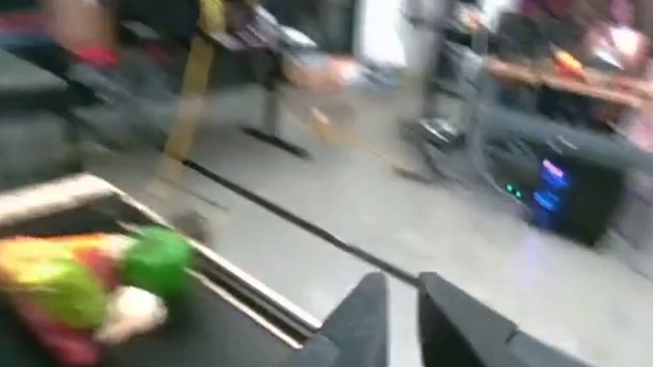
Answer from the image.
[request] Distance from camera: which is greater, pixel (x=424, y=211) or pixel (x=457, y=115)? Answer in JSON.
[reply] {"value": "pixel (x=457, y=115)"}
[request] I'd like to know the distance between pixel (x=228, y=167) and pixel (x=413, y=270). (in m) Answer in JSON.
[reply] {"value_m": 1.5}
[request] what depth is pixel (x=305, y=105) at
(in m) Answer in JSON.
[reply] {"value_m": 4.6}
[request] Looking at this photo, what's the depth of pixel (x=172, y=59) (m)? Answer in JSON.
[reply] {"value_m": 2.6}
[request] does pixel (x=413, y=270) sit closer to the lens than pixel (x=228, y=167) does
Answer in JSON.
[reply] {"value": true}
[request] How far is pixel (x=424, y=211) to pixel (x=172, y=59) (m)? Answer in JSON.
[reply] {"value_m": 1.7}
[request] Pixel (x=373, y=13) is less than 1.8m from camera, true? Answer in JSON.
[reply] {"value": false}
